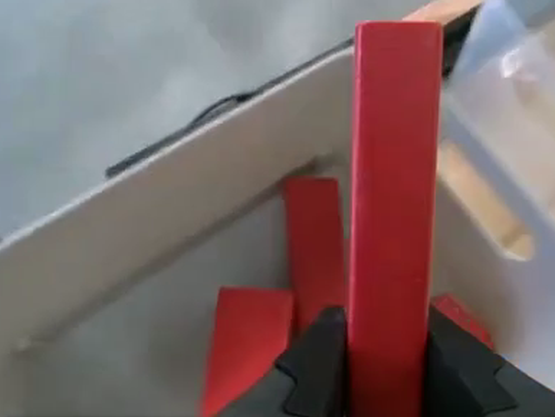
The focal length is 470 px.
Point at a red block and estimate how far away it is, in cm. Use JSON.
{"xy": [391, 202], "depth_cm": 8.2}
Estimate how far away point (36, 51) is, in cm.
114.9
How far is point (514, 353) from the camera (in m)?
0.196
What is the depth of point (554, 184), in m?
0.254
